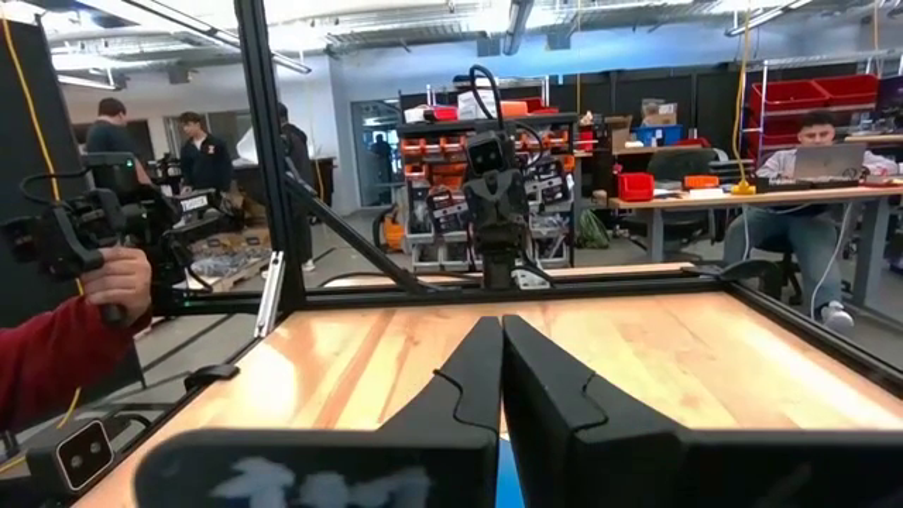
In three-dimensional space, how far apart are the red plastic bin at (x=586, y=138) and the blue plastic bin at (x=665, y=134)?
Close to 154.3 centimeters.

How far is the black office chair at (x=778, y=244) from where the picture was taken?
Its depth is about 259.5 centimeters.

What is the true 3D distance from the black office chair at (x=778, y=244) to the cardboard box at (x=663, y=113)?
I get 190.4 centimeters.

